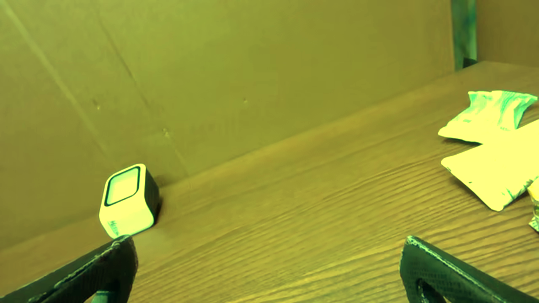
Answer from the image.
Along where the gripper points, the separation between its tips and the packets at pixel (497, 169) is seven inches.
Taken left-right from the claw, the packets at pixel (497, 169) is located ten inches to the right.
